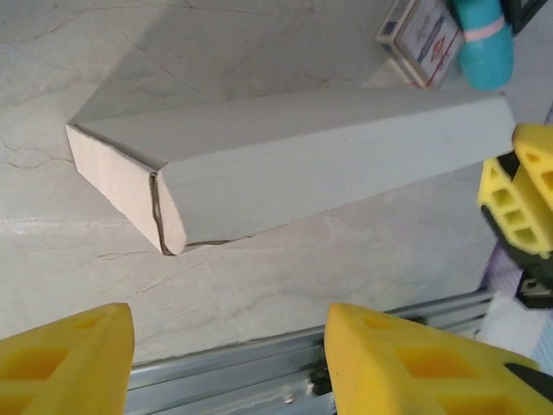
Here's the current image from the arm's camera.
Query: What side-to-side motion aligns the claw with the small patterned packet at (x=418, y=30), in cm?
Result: 15.7cm right.
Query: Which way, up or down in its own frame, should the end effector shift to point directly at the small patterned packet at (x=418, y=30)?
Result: Up.
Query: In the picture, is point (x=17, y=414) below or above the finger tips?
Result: Below.
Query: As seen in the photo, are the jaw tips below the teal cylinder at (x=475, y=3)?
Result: Yes.
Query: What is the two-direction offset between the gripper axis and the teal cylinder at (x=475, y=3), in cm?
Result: 21.3cm right and 5.8cm up.
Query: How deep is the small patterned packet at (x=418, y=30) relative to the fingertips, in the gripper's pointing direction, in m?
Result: About 0.272m.
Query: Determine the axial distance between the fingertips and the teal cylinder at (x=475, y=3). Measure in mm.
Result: About 296mm.
